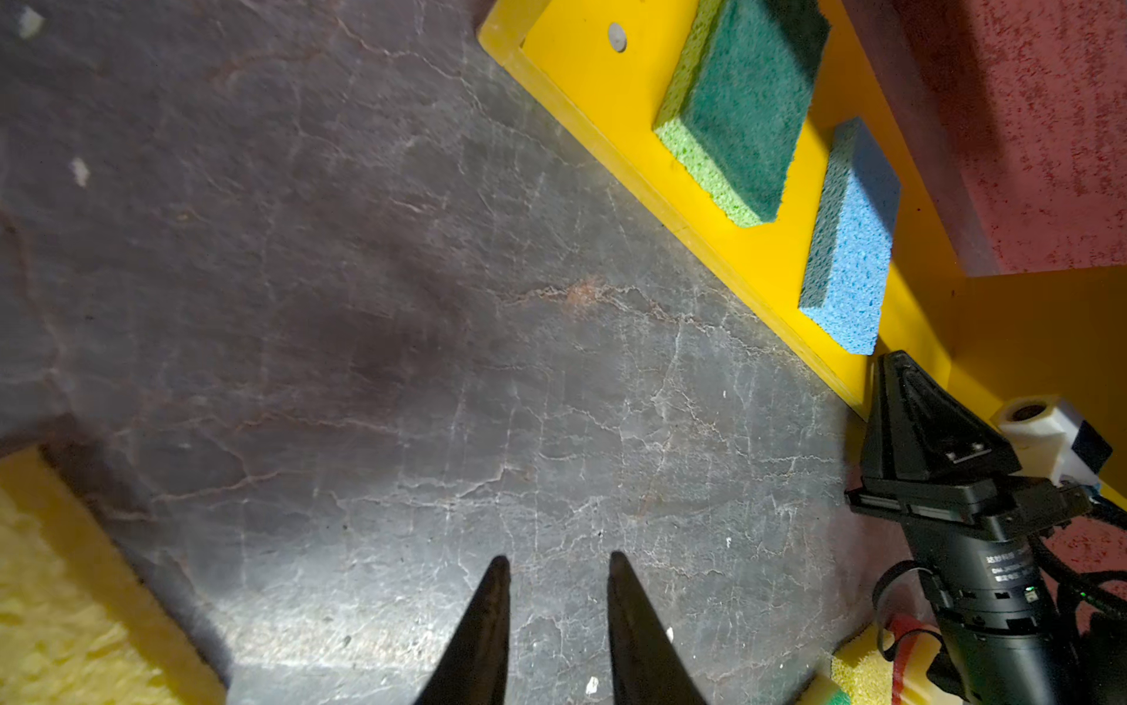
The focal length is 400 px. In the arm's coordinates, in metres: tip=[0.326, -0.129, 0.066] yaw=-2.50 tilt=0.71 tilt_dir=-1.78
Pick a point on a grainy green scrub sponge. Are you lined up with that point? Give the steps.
Grainy green scrub sponge: pixel (741, 86)
Where the gripper would land if lowered straight down: (468, 498)
Error right in the image: about 0.109 m
Error up in the image: about 0.154 m
Image right, in the arm's axes = (cos(yaw), sin(yaw)) = (cos(-2.50), sin(-2.50)) = (-0.801, -0.598)
Image up, in the arm's axes = (-sin(yaw), cos(yaw)) = (0.598, -0.801)
Move = error right * image right + error up * image up = 0.109 * (-0.801, -0.598) + 0.154 * (0.598, -0.801) = (0.005, -0.189) m
Target = tip + move = (0.326, -0.129) + (0.005, -0.189) = (0.331, -0.318) m
Distance to move = sqrt(0.005^2 + (-0.189)^2) = 0.189 m
Lined up (within 0.02 m)? 0.189 >= 0.02, so no
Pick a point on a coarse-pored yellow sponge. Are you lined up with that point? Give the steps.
Coarse-pored yellow sponge: pixel (91, 644)
Where the gripper would land if lowered straight down: (468, 498)
Error right in the image: about -0.088 m
Error up in the image: about -0.007 m
Image right, in the arm's axes = (cos(yaw), sin(yaw)) = (cos(-2.50), sin(-2.50)) = (-0.801, -0.598)
Image up, in the arm's axes = (-sin(yaw), cos(yaw)) = (0.598, -0.801)
Move = error right * image right + error up * image up = -0.088 * (-0.801, -0.598) + (-0.007) * (0.598, -0.801) = (0.066, 0.058) m
Target = tip + move = (0.326, -0.129) + (0.066, 0.058) = (0.392, -0.071) m
Distance to move = sqrt(0.066^2 + 0.058^2) = 0.088 m
Lined up (within 0.02 m)? 0.088 >= 0.02, so no
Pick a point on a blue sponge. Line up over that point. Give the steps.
Blue sponge: pixel (851, 248)
Where the gripper would land if lowered straight down: (468, 498)
Error right in the image: about 0.230 m
Error up in the image: about 0.105 m
Image right, in the arm's axes = (cos(yaw), sin(yaw)) = (cos(-2.50), sin(-2.50)) = (-0.801, -0.598)
Image up, in the arm's axes = (-sin(yaw), cos(yaw)) = (0.598, -0.801)
Move = error right * image right + error up * image up = 0.230 * (-0.801, -0.598) + 0.105 * (0.598, -0.801) = (-0.121, -0.222) m
Target = tip + move = (0.326, -0.129) + (-0.121, -0.222) = (0.205, -0.351) m
Distance to move = sqrt((-0.121)^2 + (-0.222)^2) = 0.253 m
Lined up to begin with (within 0.02 m)? 0.253 >= 0.02, so no
